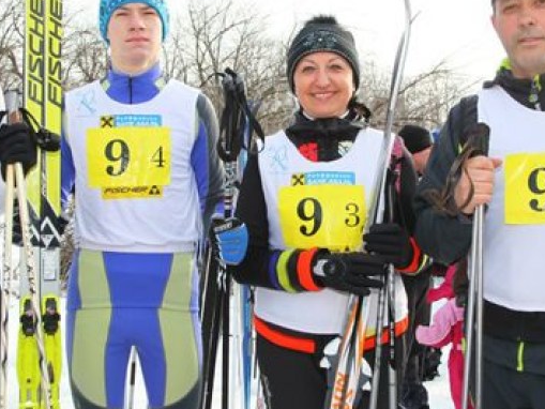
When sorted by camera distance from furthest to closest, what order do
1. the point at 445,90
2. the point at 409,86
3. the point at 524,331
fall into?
1. the point at 445,90
2. the point at 409,86
3. the point at 524,331

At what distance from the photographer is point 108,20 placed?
2.70 meters

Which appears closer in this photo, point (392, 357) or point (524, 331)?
point (524, 331)

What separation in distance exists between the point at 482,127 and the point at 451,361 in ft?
7.87

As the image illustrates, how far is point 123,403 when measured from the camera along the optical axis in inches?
101

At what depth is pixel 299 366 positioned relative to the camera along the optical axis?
2.28 m

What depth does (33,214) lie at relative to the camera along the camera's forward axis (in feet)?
8.65

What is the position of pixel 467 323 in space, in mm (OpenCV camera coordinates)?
(597, 365, 1993)

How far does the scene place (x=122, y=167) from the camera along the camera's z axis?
2585 mm

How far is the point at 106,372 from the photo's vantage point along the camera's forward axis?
2.52 meters

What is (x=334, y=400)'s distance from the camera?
218cm

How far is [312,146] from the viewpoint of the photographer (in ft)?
7.86

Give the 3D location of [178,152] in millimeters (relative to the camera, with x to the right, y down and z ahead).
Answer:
(-376, -208, 2635)

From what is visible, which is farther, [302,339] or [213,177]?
[213,177]

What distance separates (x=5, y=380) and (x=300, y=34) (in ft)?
5.28

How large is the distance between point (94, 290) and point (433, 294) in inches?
91.1

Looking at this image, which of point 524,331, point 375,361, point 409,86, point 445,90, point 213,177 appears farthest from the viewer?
point 445,90

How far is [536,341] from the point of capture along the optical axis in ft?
6.00

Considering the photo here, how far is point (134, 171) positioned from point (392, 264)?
1.06m

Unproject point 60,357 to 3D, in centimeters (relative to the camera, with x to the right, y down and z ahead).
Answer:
(-85, 61, 269)

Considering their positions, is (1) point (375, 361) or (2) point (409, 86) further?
(2) point (409, 86)

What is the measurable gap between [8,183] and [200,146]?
2.49 feet

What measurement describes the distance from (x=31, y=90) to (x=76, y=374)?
114 centimetres
